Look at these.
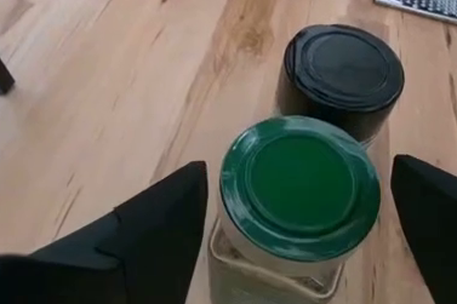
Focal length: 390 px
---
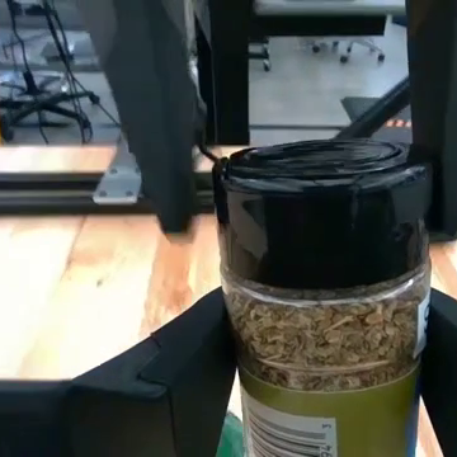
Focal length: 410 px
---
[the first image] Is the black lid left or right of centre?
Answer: Right
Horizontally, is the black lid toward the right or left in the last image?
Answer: Right
